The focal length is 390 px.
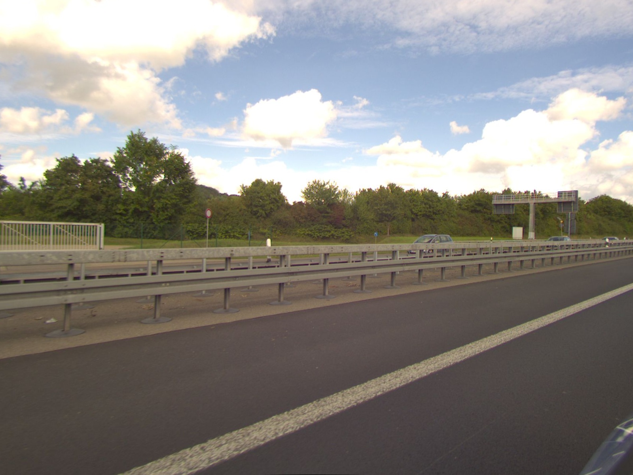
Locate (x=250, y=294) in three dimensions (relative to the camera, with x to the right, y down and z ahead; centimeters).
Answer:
(-162, 134, 967)

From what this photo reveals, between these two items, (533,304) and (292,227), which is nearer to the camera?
(533,304)

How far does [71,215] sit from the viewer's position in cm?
4035

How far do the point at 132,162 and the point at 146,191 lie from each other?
3.55 meters

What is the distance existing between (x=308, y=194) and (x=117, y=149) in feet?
128

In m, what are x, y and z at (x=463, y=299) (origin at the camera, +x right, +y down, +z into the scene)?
(3.33, 1.35, 8.94)

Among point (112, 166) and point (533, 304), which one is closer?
point (533, 304)

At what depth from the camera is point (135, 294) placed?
19.9ft

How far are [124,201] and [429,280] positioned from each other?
39.1 m

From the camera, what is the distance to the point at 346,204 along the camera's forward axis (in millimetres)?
76983

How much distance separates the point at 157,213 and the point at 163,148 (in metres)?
7.35

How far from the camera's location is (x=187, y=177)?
149 feet

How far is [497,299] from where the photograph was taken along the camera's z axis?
9.02 metres

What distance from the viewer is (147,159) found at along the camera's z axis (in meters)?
42.8

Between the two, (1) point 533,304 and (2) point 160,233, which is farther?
(2) point 160,233

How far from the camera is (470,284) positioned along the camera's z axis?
38.4ft

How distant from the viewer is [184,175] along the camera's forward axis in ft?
151

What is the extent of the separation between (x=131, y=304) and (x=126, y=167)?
41820 millimetres

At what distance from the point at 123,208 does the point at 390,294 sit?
3989 cm

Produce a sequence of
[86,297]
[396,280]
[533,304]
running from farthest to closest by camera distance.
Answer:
1. [396,280]
2. [533,304]
3. [86,297]

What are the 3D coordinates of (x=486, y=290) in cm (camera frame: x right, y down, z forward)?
(445, 135, 1037)

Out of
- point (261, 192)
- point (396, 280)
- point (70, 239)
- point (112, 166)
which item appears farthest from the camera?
point (261, 192)

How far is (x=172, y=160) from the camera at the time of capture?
44308mm
